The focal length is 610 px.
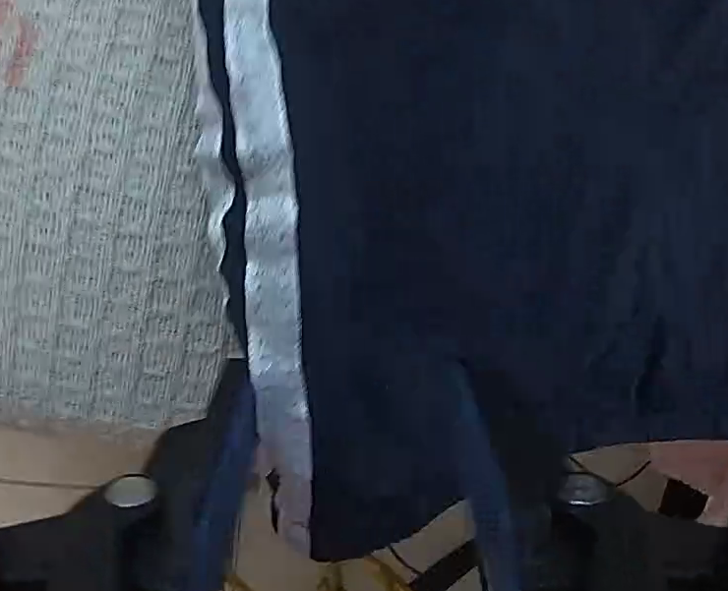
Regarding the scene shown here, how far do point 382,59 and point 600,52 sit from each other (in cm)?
8.9

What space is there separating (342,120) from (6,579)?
120 millimetres

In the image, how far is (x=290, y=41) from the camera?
13.4cm

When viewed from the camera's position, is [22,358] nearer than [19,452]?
Yes

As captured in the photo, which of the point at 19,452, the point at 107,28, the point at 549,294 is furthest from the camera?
the point at 19,452

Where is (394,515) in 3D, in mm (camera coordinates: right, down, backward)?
(8, 60, -158)

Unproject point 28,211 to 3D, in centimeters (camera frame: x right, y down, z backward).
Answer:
(-7.2, -1.6, -11.5)

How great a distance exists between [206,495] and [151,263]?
0.063m

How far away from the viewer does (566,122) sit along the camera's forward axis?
18.3cm

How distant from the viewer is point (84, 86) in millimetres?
115

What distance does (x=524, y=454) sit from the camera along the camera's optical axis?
0.090 meters

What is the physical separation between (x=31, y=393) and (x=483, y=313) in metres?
0.122

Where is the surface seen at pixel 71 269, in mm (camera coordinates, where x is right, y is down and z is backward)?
(-64, -4, -122)

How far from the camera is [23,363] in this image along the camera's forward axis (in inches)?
4.76

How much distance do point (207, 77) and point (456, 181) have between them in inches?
2.91

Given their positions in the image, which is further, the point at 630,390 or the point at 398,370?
the point at 630,390

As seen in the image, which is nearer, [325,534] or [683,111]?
[325,534]

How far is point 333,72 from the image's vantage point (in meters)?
0.140

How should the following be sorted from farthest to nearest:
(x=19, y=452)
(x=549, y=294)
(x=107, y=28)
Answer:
(x=19, y=452) > (x=549, y=294) > (x=107, y=28)

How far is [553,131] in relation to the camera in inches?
7.13

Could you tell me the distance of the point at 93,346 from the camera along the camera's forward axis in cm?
12.8

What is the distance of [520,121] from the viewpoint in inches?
6.87

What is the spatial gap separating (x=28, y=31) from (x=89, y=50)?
15 mm
